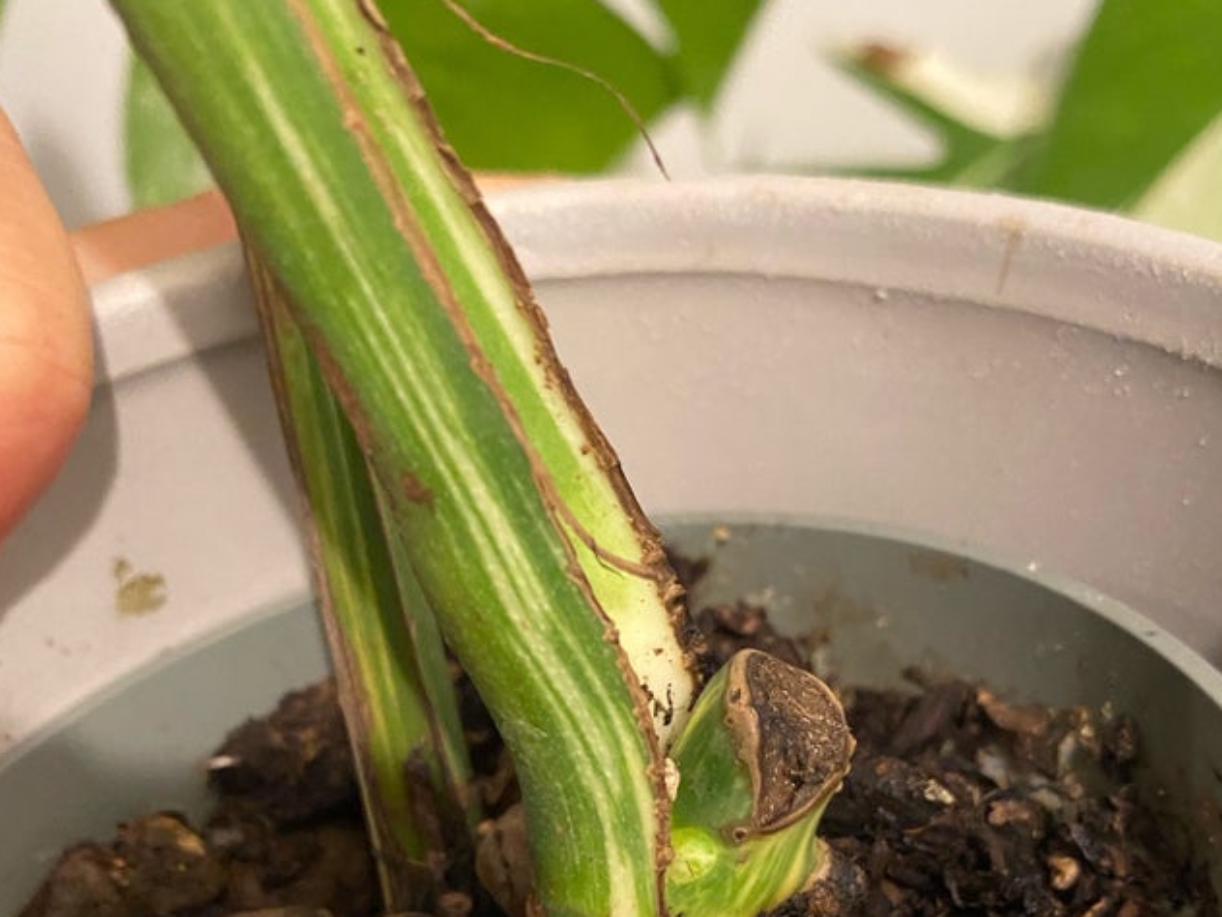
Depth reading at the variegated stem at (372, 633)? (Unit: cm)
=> 14.5 centimetres
